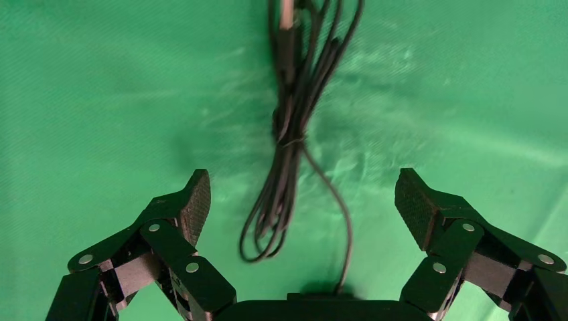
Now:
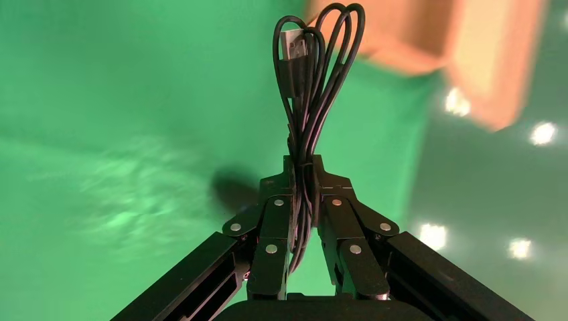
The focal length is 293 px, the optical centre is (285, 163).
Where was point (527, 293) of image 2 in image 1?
out of view
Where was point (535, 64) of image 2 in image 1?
out of view
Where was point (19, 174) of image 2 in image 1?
[88, 94]
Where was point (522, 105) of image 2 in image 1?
out of view
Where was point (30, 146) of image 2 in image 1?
[98, 33]
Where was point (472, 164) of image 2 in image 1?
out of view
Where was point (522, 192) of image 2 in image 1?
out of view
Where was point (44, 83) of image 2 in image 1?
out of view
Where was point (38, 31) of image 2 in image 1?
out of view
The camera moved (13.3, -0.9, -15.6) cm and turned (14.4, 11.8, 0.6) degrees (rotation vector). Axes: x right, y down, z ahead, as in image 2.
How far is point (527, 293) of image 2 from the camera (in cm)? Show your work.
Match in image 1: out of view, so can't triangulate
Estimated depth ≈ 55.3 cm
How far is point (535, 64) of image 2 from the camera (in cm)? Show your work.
Match in image 1: out of view, so can't triangulate
Estimated depth ≈ 50.1 cm
